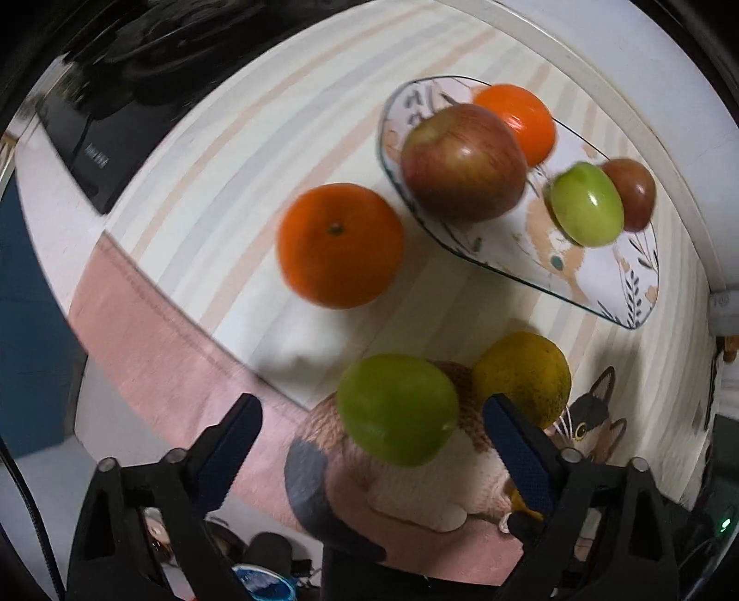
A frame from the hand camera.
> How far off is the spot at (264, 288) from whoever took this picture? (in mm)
approx. 157mm
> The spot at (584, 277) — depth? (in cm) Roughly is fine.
approx. 17cm
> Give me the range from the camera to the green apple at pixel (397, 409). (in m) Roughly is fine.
approx. 0.11m
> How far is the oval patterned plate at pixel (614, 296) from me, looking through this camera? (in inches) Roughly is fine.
approx. 7in
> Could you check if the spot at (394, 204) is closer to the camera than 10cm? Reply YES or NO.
NO
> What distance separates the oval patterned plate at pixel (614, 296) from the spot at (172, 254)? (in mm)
approx. 336mm
